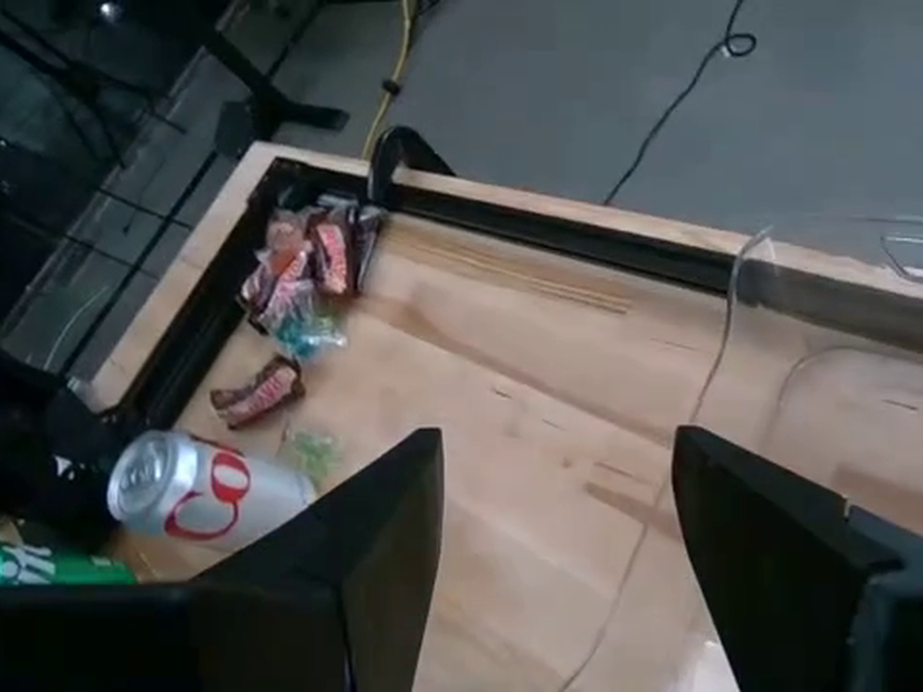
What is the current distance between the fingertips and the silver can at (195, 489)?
Roughly 33.0 centimeters.
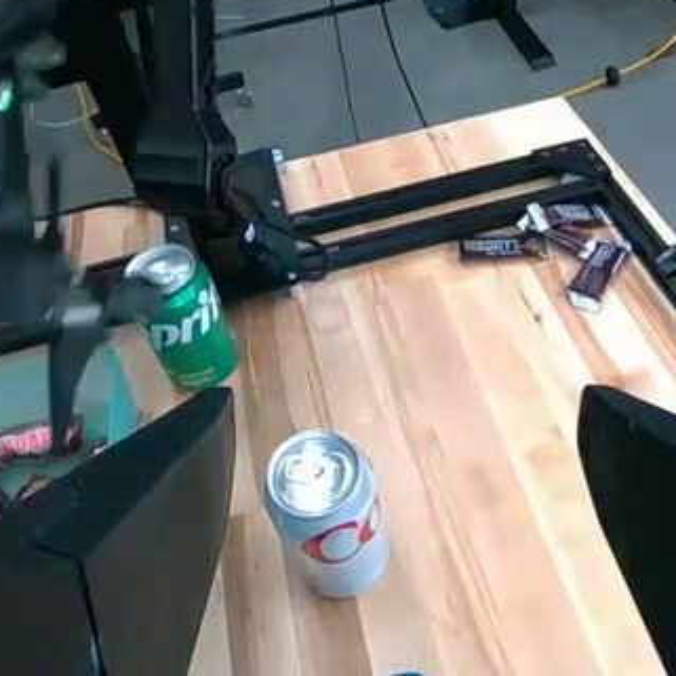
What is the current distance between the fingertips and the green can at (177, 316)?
Roughly 42.5 centimeters.
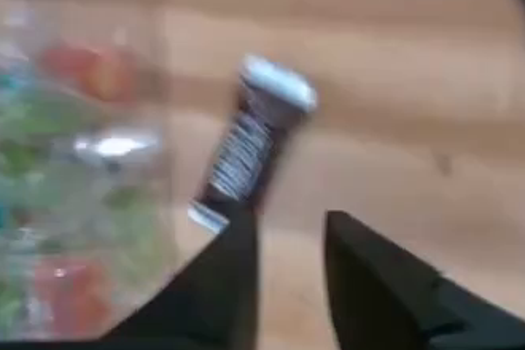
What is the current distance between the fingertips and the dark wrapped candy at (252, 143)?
Roughly 11.7 centimeters.
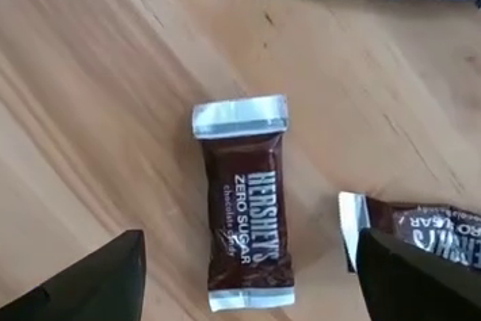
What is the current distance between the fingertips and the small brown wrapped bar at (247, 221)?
Roughly 4.8 centimeters.
